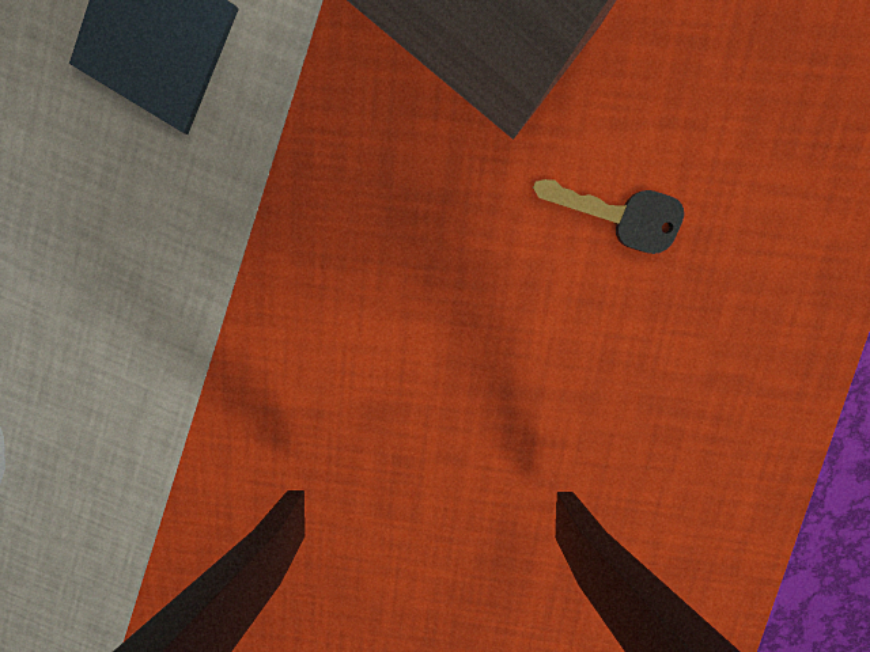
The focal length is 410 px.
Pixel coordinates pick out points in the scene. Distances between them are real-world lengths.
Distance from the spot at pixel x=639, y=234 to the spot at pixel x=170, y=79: 17.7 cm
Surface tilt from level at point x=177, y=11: 0°
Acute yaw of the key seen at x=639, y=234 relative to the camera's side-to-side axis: 18°
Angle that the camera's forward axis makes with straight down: 13°
